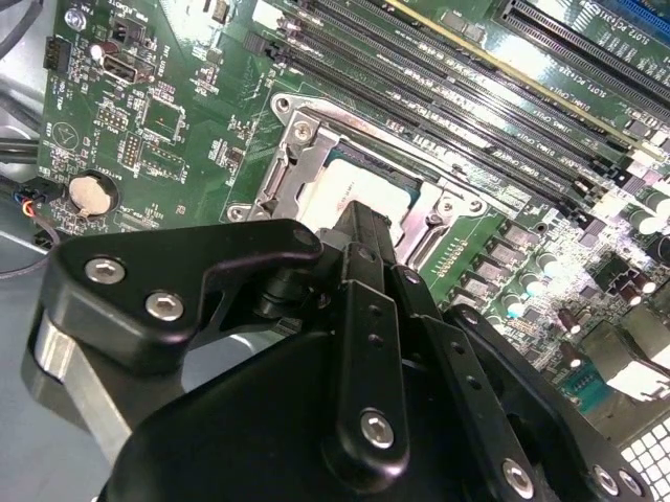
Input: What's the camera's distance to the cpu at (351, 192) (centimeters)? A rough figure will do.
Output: It's roughly 18 cm from the lens.
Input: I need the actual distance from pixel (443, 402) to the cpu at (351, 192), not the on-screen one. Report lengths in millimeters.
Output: It's about 112 mm.
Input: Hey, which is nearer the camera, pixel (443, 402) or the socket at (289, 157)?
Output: It's pixel (443, 402).
